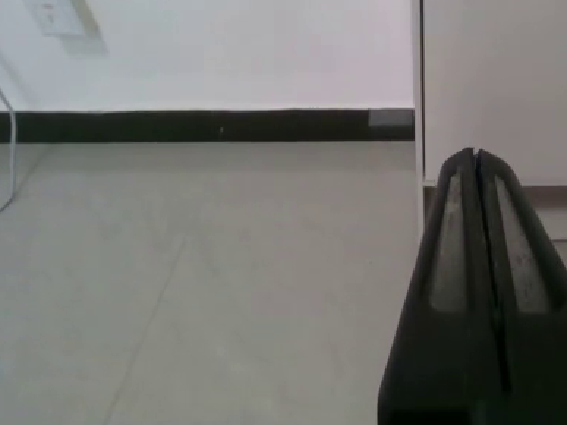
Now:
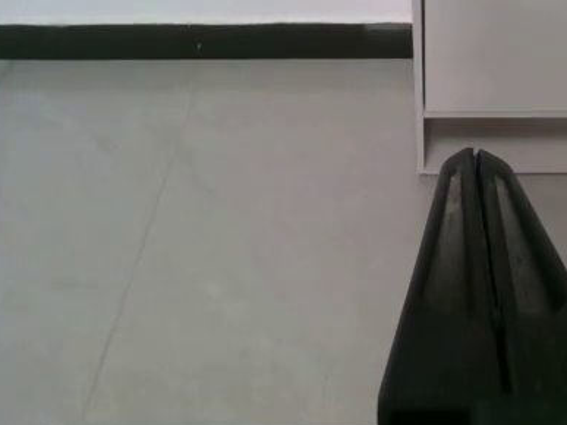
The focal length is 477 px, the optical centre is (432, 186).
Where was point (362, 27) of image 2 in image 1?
[367, 112]
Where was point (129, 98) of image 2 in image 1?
[154, 176]
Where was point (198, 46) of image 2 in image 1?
[220, 130]
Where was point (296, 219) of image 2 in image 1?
[304, 284]
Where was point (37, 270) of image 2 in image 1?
[53, 333]
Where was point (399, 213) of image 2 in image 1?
[401, 278]
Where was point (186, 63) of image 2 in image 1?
[208, 145]
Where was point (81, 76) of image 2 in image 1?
[111, 157]
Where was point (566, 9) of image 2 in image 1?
[545, 89]
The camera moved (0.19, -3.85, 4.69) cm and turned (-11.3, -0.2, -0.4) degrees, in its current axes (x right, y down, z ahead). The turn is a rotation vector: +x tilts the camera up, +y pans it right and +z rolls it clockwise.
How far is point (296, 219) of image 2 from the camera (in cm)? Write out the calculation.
In image 1: (304, 284)
Lens distortion: small
Corrected for the turn = (304, 284) rotated by (11.3, 0.2, 0.4) degrees = (308, 188)
Shift in y = 188 - 219 = -31 px
Pixels from centre = 188 - 186 = 2 px
Depth = (focal length * move down - pixels from centre * move ahead) / shift = (477 * (-3.85) - 2 * 4.69) / (-31) = (-1836.45 - 9.38) / (-31) = -1845.83 / (-31) = 59.5 cm
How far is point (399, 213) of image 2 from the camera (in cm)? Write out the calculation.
In image 1: (401, 278)
Lens distortion: small
Corrected for the turn = (401, 278) rotated by (11.3, 0.2, 0.4) degrees = (403, 183)
Shift in y = 183 - 213 = -30 px
Pixels from centre = 183 - 186 = -3 px
Depth = (focal length * move down - pixels from centre * move ahead) / shift = (477 * (-3.85) - (-3) * 4.69) / (-30) = (-1836.45 - (-14.07)) / (-30) = -1822.38 / (-30) = 60.7 cm
